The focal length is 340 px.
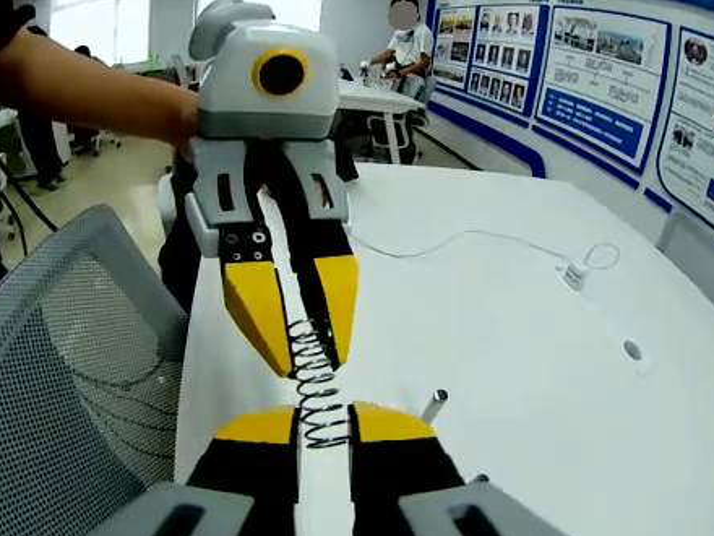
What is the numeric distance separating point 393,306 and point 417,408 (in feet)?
0.482

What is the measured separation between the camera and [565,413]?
306mm

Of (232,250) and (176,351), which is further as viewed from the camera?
(176,351)

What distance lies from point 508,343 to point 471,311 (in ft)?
0.224

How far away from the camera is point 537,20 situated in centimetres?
208.2

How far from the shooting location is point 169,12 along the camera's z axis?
2.965m

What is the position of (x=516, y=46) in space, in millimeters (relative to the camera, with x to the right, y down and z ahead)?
(1543, -2002, 2440)

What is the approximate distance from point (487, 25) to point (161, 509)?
398.7 centimetres

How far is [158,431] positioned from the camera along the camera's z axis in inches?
10.40

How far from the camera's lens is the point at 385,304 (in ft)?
1.388

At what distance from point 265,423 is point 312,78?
154mm

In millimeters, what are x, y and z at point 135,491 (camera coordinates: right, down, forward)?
(-184, 199, 203)

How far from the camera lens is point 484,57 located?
2.946 meters

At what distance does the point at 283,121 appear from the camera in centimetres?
17.0

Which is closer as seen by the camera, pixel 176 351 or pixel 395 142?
pixel 176 351

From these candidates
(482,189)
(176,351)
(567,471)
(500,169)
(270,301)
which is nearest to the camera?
(270,301)

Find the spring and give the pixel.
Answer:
(313, 387)

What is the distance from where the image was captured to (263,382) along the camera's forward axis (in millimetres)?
305
